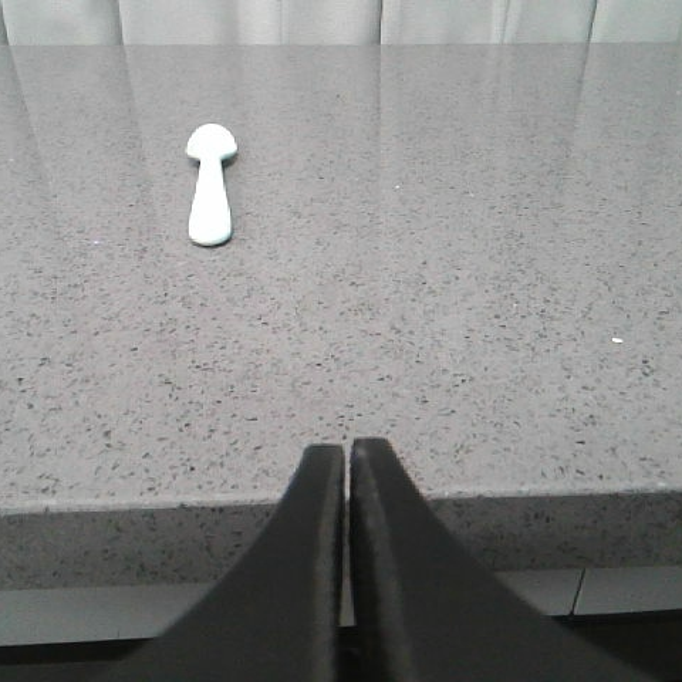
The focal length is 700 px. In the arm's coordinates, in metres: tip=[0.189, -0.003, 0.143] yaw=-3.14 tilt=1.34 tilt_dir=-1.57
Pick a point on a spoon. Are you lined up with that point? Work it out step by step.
Spoon: at (209, 196)
Where the gripper would land if lowered straight down: below the picture
Offset right in the picture ≈ -0.069 m
Offset up in the picture ≈ 0.275 m
Picture right, in the arm's axes = (cos(yaw), sin(yaw)) = (cos(-3.14), sin(-3.14)) = (-1.000, -0.002)
Picture up, in the arm's axes = (-sin(yaw), cos(yaw)) = (0.002, -1.000)
Move = offset right × picture right + offset up × picture up = -0.069 × (-1.000, -0.002) + 0.275 × (0.002, -1.000) = (0.070, -0.275) m
Target = tip + move = (0.189, -0.003) + (0.070, -0.275) = (0.259, -0.278) m
Length of the move = √(0.070² + (-0.275)²) = 0.284 m
Lined up (within 0.02 m)? 0.284 ≥ 0.02, so no
